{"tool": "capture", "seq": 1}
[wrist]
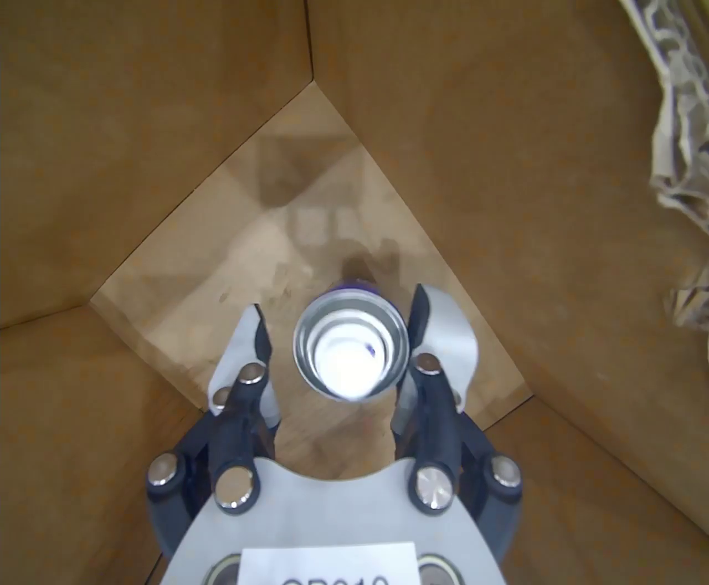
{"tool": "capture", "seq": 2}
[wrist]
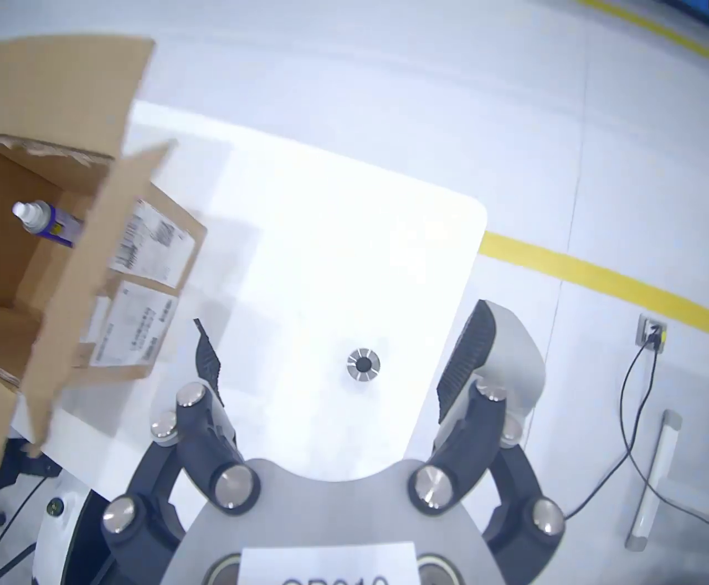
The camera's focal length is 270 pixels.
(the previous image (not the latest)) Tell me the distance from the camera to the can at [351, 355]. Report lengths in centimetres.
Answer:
Its depth is about 9 cm.
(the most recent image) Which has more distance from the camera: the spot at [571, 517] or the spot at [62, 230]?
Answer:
Looks like the spot at [571, 517].
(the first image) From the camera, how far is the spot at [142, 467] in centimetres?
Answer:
The depth is 15 cm.
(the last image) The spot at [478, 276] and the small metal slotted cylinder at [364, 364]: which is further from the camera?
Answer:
The spot at [478, 276] lies farther out.
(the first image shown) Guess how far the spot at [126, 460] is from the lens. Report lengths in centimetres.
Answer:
The depth is 14 cm.
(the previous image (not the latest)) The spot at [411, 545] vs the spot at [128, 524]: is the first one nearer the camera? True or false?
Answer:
True
